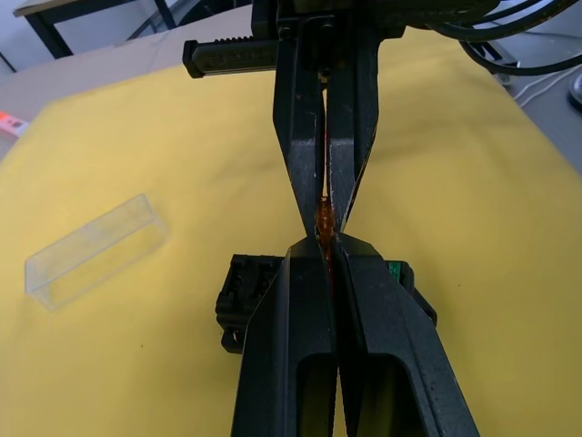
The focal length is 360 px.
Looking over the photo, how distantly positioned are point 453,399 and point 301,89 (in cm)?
9.3

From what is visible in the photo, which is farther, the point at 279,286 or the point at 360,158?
the point at 360,158

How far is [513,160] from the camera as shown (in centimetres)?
22.5

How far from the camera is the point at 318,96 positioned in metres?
0.111

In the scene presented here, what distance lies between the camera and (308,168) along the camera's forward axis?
10.4 centimetres

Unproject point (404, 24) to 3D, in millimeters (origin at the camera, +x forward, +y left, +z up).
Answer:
(118, -38, 63)

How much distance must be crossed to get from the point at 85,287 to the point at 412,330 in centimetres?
24.1

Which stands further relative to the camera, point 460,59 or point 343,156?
point 460,59

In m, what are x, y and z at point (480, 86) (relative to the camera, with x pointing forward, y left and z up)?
(0.284, -0.152, 0.102)

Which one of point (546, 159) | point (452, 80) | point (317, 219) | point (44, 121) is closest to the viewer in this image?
point (317, 219)

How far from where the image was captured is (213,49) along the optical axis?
0.147 meters

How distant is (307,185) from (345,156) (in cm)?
1.4

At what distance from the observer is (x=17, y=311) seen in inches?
9.60

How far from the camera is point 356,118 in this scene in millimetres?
108

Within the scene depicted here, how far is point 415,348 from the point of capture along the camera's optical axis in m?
0.060

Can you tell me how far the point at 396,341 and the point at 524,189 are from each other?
0.194 metres

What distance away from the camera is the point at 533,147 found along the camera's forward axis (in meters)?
0.230

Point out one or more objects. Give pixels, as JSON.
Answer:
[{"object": "clear cover", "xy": [95, 249]}]
